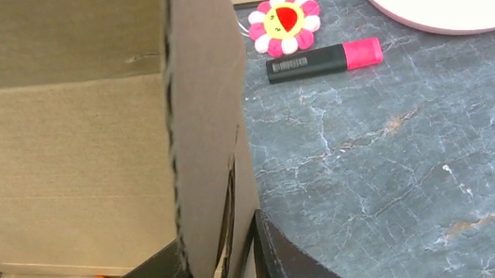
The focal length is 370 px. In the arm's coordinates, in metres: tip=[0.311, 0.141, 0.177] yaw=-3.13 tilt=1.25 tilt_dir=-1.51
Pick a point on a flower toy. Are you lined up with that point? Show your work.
Flower toy: at (286, 21)
Where the gripper would land if lowered vertically: (268, 267)
Offset right in the picture ~ 0.030 m
Offset up in the picture ~ 0.229 m
Picture right, in the arm's axes = (cos(yaw), sin(yaw)) = (cos(-3.13), sin(-3.13)) = (-1.000, -0.012)
Picture up, in the arm's axes = (-sin(yaw), cos(yaw)) = (0.012, -1.000)
Move = offset right * picture right + offset up * picture up = 0.030 * (-1.000, -0.012) + 0.229 * (0.012, -1.000) = (-0.027, -0.229) m
New position = tip + move = (0.311, 0.141) + (-0.027, -0.229) = (0.284, -0.088) m
Distance to move = sqrt((-0.027)**2 + (-0.229)**2) = 0.231 m
Lined up (within 0.02 m)? 0.231 >= 0.02, so no
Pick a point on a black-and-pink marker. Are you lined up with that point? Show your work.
Black-and-pink marker: at (363, 53)
Where the gripper would land if lowered vertically: (268, 267)
Offset right in the picture ~ 0.096 m
Offset up in the picture ~ 0.185 m
Picture right, in the arm's axes = (cos(yaw), sin(yaw)) = (cos(-3.13), sin(-3.13)) = (-1.000, -0.012)
Picture up, in the arm's axes = (-sin(yaw), cos(yaw)) = (0.012, -1.000)
Move = offset right * picture right + offset up * picture up = 0.096 * (-1.000, -0.012) + 0.185 * (0.012, -1.000) = (-0.094, -0.186) m
New position = tip + move = (0.311, 0.141) + (-0.094, -0.186) = (0.217, -0.045) m
Distance to move = sqrt((-0.094)**2 + (-0.186)**2) = 0.208 m
Lined up (within 0.02 m)? 0.208 >= 0.02, so no
